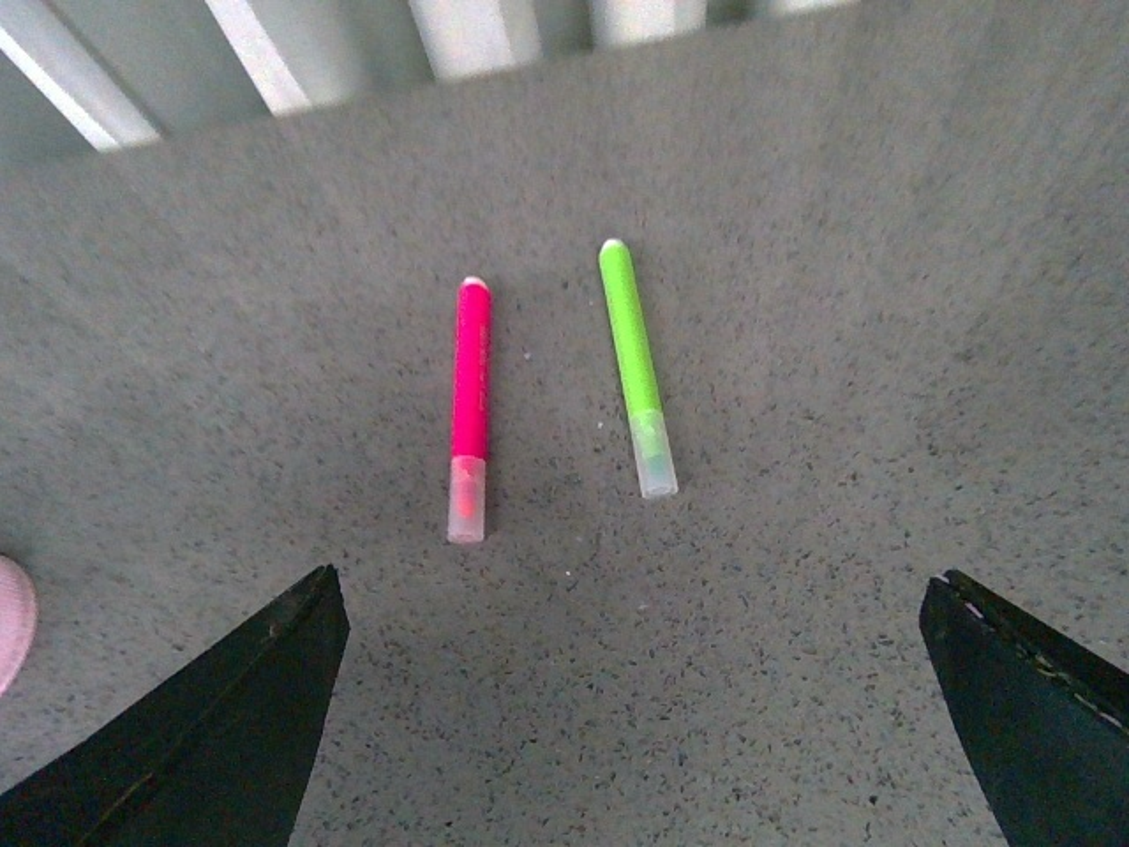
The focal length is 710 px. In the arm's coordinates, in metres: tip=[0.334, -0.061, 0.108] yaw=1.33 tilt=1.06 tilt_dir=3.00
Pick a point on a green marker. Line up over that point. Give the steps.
Green marker: at (635, 366)
Going straight down, the gripper lands at: (665, 742)
Offset right in the picture ≈ -0.003 m
Offset up in the picture ≈ 0.153 m
Picture right, in the arm's axes = (cos(yaw), sin(yaw)) = (cos(1.33), sin(1.33)) = (0.238, 0.971)
Picture up, in the arm's axes = (-sin(yaw), cos(yaw)) = (-0.971, 0.238)
Move = offset right * picture right + offset up * picture up = -0.003 * (0.238, 0.971) + 0.153 * (-0.971, 0.238) = (-0.149, 0.034) m
Target = tip + move = (0.334, -0.061) + (-0.149, 0.034) = (0.185, -0.027) m
Length of the move = sqrt((-0.149)^2 + 0.034^2) = 0.153 m
Lined up already (within 0.02 m)? 0.153 >= 0.02, so no
